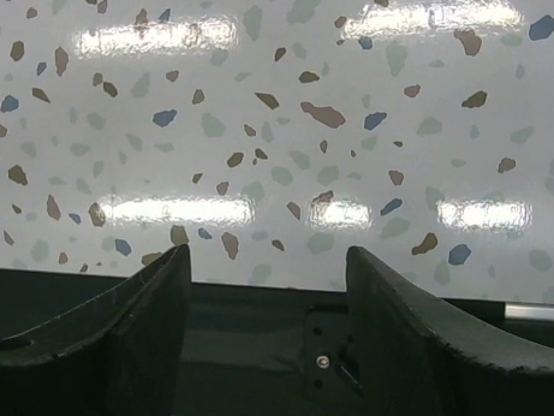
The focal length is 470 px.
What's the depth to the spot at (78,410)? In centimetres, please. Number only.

6

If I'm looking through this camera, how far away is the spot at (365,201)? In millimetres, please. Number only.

319

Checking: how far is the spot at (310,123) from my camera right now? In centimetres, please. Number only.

32

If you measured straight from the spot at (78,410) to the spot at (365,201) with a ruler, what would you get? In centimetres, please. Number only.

27

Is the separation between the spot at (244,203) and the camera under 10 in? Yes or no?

no

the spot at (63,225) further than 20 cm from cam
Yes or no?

yes

